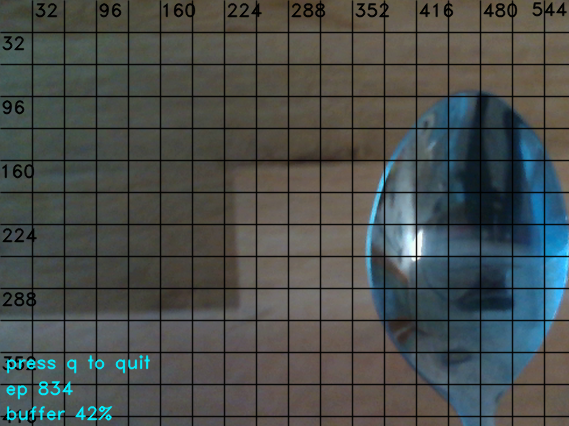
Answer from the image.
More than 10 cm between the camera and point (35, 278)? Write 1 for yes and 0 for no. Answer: 1
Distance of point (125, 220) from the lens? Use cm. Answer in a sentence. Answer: The z-distance from the camera to point (125, 220) is 22.9 cm.
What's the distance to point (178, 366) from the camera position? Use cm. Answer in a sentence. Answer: Along the camera's viewing axis, point (178, 366) is 22.2 cm out.
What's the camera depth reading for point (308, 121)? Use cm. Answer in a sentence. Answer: In this image, the depth of point (308, 121) is roughly 22.7 cm.
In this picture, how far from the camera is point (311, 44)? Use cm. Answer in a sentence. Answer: Point (311, 44) is at a depth of 22.9 cm.
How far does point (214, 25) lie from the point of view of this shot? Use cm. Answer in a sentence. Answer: The camera sees point (214, 25) at a depth of 23.3 cm.
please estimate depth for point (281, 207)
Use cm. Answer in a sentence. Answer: From where the picture was taken, point (281, 207) is about 22.5 cm away.
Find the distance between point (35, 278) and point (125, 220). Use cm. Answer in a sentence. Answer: Point (35, 278) and point (125, 220) are 3.3 cm apart.
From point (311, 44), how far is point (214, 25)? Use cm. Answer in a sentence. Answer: Measured point to point, point (311, 44) and point (214, 25) are 3.3 cm apart.
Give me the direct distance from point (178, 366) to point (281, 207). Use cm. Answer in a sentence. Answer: The real-world distance between point (178, 366) and point (281, 207) is approximately 5.9 cm.
